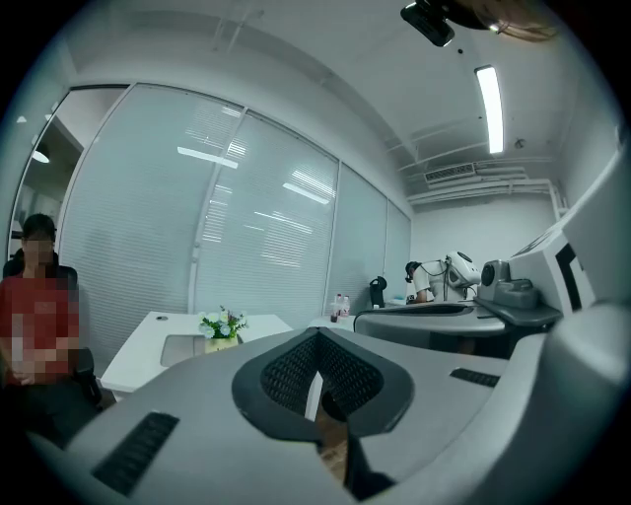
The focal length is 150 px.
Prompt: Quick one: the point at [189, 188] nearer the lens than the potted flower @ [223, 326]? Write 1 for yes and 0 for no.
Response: 0

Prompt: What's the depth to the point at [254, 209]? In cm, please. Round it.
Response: 104 centimeters from the camera.

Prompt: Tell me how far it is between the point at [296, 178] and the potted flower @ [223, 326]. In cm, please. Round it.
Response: It's about 124 centimeters.

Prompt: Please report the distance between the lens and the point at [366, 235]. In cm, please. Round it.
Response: 183 centimeters.

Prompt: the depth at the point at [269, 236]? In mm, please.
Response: I'd estimate 1112 millimeters.

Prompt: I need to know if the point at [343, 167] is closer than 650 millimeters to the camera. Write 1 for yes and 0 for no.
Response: 0

